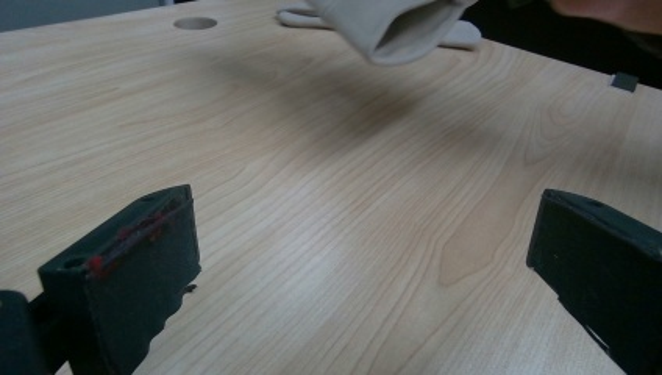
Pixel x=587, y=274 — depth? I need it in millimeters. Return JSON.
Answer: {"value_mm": 73}
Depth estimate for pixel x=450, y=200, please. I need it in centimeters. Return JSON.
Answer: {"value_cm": 20.0}
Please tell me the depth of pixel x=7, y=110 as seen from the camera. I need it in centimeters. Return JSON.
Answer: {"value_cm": 23.9}
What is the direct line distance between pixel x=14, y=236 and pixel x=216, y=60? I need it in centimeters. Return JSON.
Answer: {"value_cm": 22.5}
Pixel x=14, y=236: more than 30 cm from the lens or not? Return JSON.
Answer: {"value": false}
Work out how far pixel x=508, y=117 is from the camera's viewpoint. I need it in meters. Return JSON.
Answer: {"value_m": 0.280}
